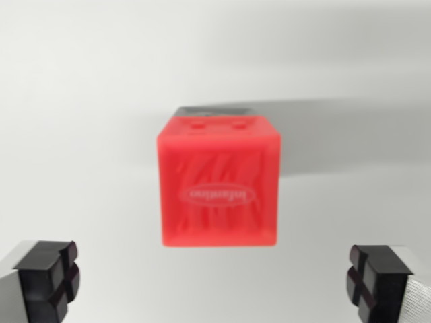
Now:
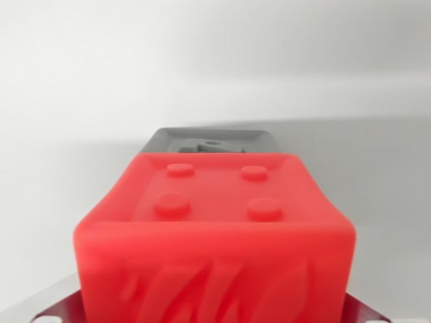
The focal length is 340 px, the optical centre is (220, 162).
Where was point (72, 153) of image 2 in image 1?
[121, 123]
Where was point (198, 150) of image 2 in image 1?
[206, 116]
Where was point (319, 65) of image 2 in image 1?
[285, 64]
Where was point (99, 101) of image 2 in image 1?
[140, 88]
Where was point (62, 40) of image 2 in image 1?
[118, 47]
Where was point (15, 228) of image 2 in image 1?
[80, 175]
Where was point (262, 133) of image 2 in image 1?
[248, 110]
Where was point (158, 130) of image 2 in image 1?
[179, 107]
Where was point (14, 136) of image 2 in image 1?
[83, 112]
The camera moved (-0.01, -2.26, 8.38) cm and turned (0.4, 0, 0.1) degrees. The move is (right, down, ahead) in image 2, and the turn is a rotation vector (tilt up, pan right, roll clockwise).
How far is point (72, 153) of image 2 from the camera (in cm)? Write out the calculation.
Same point in image 1: (121, 123)
Lens distortion: small
With the camera's turn undone = (121, 123) rotated by (-0.4, 0, -0.1) degrees = (121, 126)
Parallax in x = 121 - 72 = 49 px
Pixels from centre = 121 - 220 = -99 px
Depth = (focal length * move right - pixels from centre * move ahead) / parallax = (340 * (-0.01) - (-99) * 8.38) / 49 = (-3.4 - (-829.62)) / 49 = 826.22 / 49 = 16.9 cm
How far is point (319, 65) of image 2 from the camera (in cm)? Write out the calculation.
Same point in image 1: (285, 64)
Lens distortion: small
With the camera's turn undone = (285, 64) rotated by (-0.4, 0, -0.1) degrees = (285, 66)
Parallax in x = 285 - 319 = -34 px
Pixels from centre = 285 - 220 = 65 px
Depth = (focal length * move right - pixels from centre * move ahead) / parallax = (340 * (-0.01) - 65 * 8.38) / (-34) = (-3.4 - 544.7) / (-34) = -548.1 / (-34) = 16.1 cm
